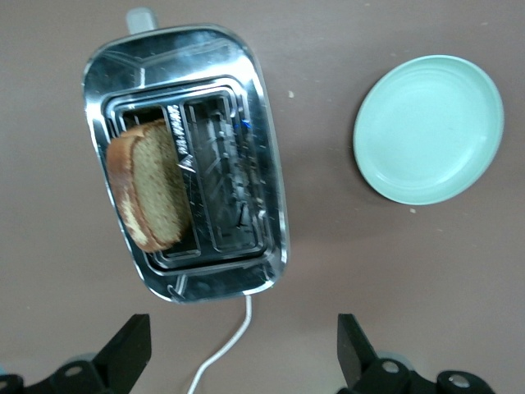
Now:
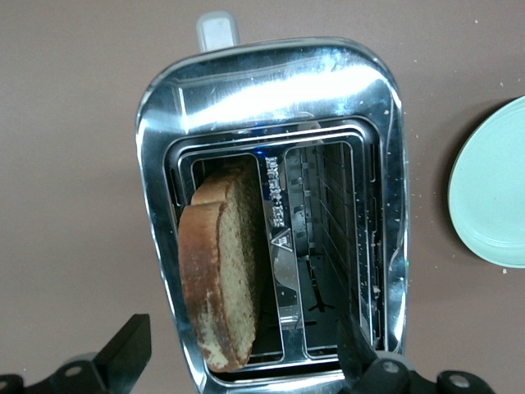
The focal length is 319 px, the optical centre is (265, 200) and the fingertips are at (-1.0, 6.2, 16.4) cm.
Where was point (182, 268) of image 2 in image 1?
[109, 174]
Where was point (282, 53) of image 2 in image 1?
[170, 36]
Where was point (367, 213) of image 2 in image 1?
[245, 143]
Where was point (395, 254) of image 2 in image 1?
[266, 172]
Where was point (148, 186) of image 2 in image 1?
[94, 131]
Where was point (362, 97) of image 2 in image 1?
[227, 62]
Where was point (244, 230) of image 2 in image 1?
[168, 163]
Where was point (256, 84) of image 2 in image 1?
[156, 56]
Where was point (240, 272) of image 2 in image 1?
[160, 188]
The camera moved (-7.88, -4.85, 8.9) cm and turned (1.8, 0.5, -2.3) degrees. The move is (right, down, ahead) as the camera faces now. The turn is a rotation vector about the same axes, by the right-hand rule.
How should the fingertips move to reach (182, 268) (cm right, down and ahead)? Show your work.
In image 1: (109, 174)
Lens distortion: small
Without the rotation = (109, 174) rotated by (-1.8, -0.5, 2.3) degrees = (107, 178)
Disparity in y = 178 - 268 = -90 px
Pixels from centre = 178 - 200 = -22 px
Depth = (focal length × move down - pixels from centre × move ahead) / disparity = (319 × (-4.85) - (-22) × 8.9) / (-90) = (-1547.15 - (-195.8)) / (-90) = -1351.35 / (-90) = 15.0 cm
Right of the camera = (x - centre x) × depth / focal length = (182 - 265) × 15.0 / 319 = -3.9 cm
Down from the camera = (y - centre y) × depth / focal length = (268 - 200) × 15.0 / 319 = 3.2 cm
Offset = (right, down, depth) - fingertips = (-3.9, 3.2, 15.0) - (-1.0, 6.2, 16.4) = (-2.9, -3.0, -1.4) cm
Between the fingers? no
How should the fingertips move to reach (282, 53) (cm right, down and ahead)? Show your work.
In image 1: (170, 36)
Lens distortion: small
Without the rotation = (170, 36) rotated by (-1.8, -0.5, 2.3) degrees = (175, 44)
Disparity in x = 175 - 282 = -107 px
Pixels from centre = 175 - 265 = -90 px
Depth = (focal length × move right - pixels from centre × move ahead) / disparity = (319 × (-7.88) - (-90) × 8.9) / (-107) = (-2513.72 - (-801)) / (-107) = -1712.72 / (-107) = 16.0 cm
Right of the camera = (x - centre x) × depth / focal length = (282 - 265) × 16.0 / 319 = 0.9 cm
Down from the camera = (y - centre y) × depth / focal length = (53 - 200) × 16.0 / 319 = -7.4 cm
Offset = (right, down, depth) - fingertips = (0.9, -7.4, 16.0) - (-1.0, 6.2, 16.4) = (1.9, -13.6, -0.4) cm
Between the fingers? no
